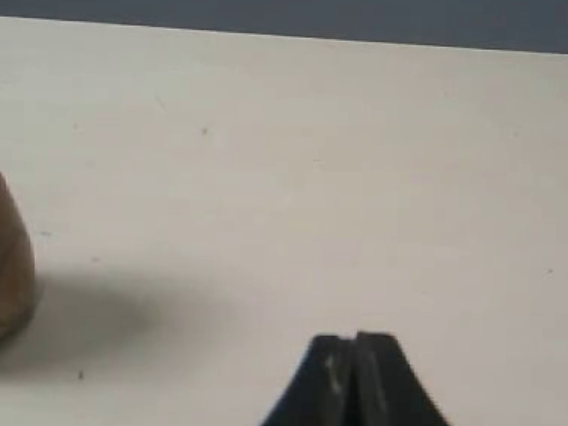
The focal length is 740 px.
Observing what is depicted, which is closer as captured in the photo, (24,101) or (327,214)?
(327,214)

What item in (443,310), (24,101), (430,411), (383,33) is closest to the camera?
(430,411)

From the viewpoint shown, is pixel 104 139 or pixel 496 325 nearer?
pixel 496 325

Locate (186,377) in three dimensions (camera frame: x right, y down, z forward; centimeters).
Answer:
(-4.5, 7.7, 35.8)

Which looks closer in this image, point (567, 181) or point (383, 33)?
point (567, 181)

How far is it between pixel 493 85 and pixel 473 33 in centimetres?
34.9

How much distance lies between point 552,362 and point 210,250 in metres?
0.196

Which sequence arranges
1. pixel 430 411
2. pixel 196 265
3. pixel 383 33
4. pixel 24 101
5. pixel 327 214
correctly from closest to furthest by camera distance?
pixel 430 411, pixel 196 265, pixel 327 214, pixel 24 101, pixel 383 33

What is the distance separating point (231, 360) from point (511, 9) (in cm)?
71.3

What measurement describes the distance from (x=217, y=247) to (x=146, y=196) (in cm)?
6.9

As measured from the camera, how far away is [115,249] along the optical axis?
432 mm

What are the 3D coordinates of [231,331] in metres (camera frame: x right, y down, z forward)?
(-0.026, 0.060, 0.381)

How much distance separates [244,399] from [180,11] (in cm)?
67.3

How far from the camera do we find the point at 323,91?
59.4cm

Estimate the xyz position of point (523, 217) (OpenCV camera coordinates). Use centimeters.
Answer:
(15.4, 0.3, 46.5)

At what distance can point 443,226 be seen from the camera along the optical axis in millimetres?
456

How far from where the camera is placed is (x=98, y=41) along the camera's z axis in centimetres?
65.2

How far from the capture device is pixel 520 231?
454 millimetres

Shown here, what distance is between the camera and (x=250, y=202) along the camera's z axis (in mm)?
471

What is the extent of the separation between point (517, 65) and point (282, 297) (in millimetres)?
368

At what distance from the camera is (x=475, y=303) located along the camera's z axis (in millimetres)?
401

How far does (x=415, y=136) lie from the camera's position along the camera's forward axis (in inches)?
21.38

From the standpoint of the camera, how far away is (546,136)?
21.63 inches
